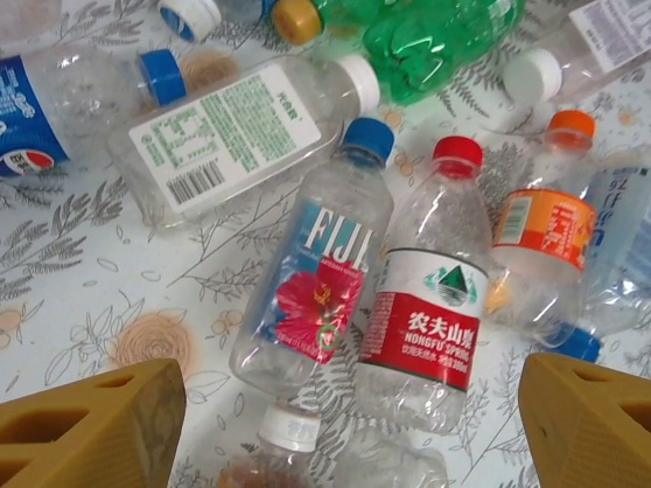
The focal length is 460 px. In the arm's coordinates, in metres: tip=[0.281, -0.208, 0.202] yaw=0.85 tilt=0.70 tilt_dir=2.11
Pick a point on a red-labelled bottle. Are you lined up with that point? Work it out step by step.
Red-labelled bottle: at (429, 302)
Spot straight below the gripper: (283, 339)
Gap right in the picture ≈ 0.075 m
Gap up in the picture ≈ 0.016 m
Picture right, in the arm's axes = (cos(yaw), sin(yaw)) = (cos(0.85), sin(0.85)) = (0.660, 0.751)
Picture up, in the arm's axes = (-sin(yaw), cos(yaw)) = (-0.751, 0.660)
Move = gap right · picture right + gap up · picture up = 0.075 · (0.660, 0.751) + 0.016 · (-0.751, 0.660) = (0.037, 0.067) m
New position = tip + move = (0.281, -0.208) + (0.037, 0.067) = (0.318, -0.141) m
Length of the move = √(0.037² + 0.067²) = 0.077 m
Lined up (within 0.02 m)? 0.077 ≥ 0.02, so no
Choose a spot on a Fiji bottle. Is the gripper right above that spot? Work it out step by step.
Fiji bottle: at (320, 279)
Spot straight below the gripper: (283, 339)
Gap right in the picture ≈ 0.018 m
Gap up in the picture ≈ 0.029 m
Picture right, in the arm's axes = (cos(yaw), sin(yaw)) = (cos(0.85), sin(0.85)) = (0.660, 0.751)
Picture up, in the arm's axes = (-sin(yaw), cos(yaw)) = (-0.751, 0.660)
Move = gap right · picture right + gap up · picture up = 0.018 · (0.660, 0.751) + 0.029 · (-0.751, 0.660) = (-0.010, 0.033) m
New position = tip + move = (0.281, -0.208) + (-0.010, 0.033) = (0.271, -0.175) m
Length of the move = √((-0.010)² + 0.033²) = 0.034 m
Lined up (within 0.02 m)? 0.034 ≥ 0.02, so no
